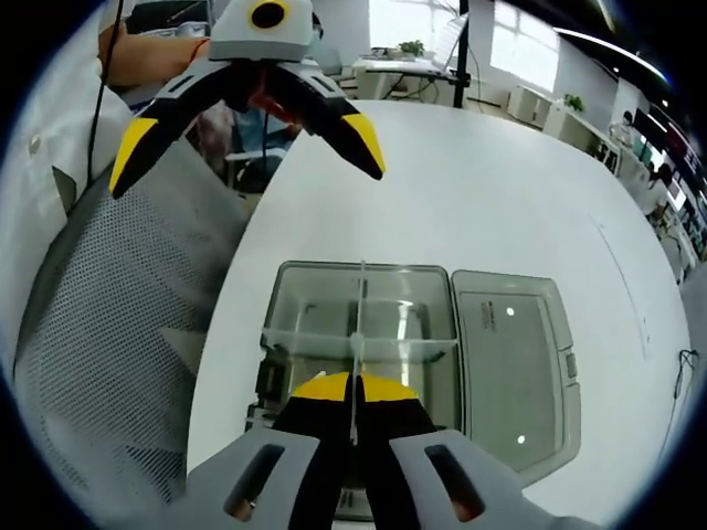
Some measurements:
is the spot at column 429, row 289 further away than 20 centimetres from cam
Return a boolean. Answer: false
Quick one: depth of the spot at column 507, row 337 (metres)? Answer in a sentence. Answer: Looking through the camera, the spot at column 507, row 337 is about 0.139 metres away.
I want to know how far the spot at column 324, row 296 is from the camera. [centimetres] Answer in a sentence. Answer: The spot at column 324, row 296 has a depth from the camera of 18.5 centimetres.
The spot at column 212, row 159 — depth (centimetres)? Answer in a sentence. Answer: The camera sees the spot at column 212, row 159 at a depth of 75.0 centimetres.
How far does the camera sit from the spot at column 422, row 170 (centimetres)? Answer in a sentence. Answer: The estimated depth of the spot at column 422, row 170 from the camera is 30.2 centimetres.
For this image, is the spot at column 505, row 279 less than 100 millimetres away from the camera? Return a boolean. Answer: false
